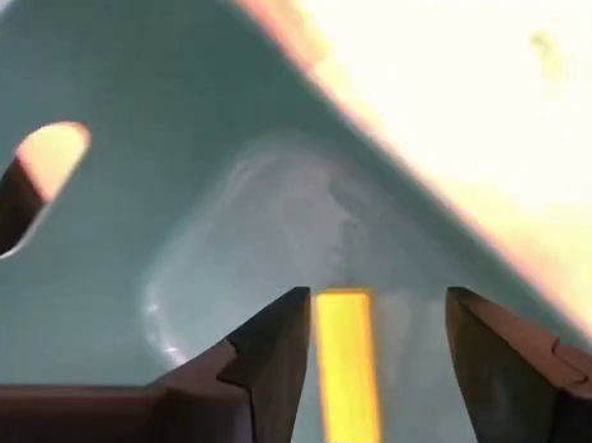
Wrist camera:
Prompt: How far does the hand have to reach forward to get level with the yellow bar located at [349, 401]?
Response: Approximately 5.3 centimeters.

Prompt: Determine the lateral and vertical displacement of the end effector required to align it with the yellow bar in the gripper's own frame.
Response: Left by 0.6 centimeters; down by 8.4 centimeters.

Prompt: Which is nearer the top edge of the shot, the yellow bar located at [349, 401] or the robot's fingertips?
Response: The robot's fingertips.

